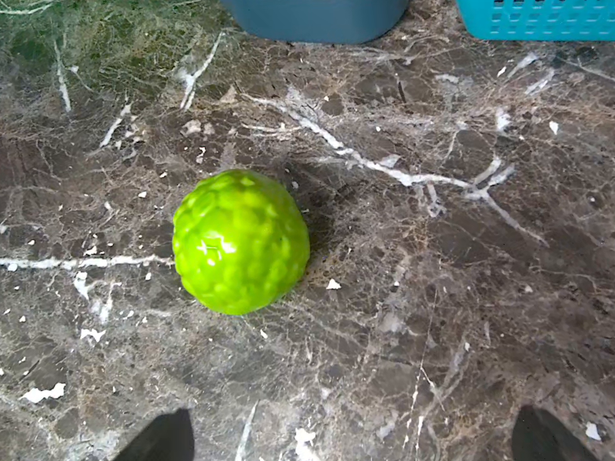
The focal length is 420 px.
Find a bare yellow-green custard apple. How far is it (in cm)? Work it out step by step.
Pixel: (240, 243)
Endpoints: (211, 178), (265, 305)
Span in the image = √((265 − 211)² + (305 − 178)²) = 138 px
Real span ≈ 7.0 cm
Distance = focal length × real span ÷ span in the image = 420 × 7.0 ÷ 138 = 21.3 cm
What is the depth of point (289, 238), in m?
0.224
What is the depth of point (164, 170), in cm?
31.6
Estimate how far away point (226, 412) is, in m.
0.247
